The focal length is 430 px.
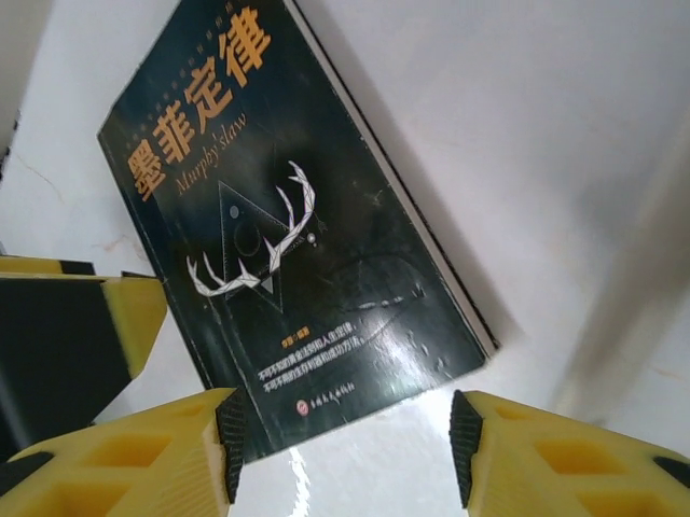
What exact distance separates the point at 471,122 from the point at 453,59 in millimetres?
24

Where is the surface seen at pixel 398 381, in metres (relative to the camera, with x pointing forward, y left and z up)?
(0.159, -0.021, -0.046)

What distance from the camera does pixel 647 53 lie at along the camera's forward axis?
0.403 ft

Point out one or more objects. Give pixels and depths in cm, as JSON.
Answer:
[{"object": "book", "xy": [291, 249], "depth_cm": 18.0}]

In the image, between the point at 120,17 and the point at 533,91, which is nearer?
the point at 533,91

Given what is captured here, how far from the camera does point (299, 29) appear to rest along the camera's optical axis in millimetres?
169

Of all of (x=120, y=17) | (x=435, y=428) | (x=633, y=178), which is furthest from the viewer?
(x=120, y=17)

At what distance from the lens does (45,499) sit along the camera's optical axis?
0.180 ft

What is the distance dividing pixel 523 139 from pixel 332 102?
2.80 inches

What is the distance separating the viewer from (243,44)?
0.184 metres

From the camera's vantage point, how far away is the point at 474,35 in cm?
14.7

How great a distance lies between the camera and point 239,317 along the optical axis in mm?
201

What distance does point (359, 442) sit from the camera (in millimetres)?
188

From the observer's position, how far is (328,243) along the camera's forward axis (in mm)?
170

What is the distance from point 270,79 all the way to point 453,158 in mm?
84

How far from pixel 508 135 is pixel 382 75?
56mm

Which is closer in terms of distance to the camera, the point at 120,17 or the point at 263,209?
the point at 263,209

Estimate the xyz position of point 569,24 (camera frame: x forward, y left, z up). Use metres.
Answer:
(0.132, -0.072, 0.074)
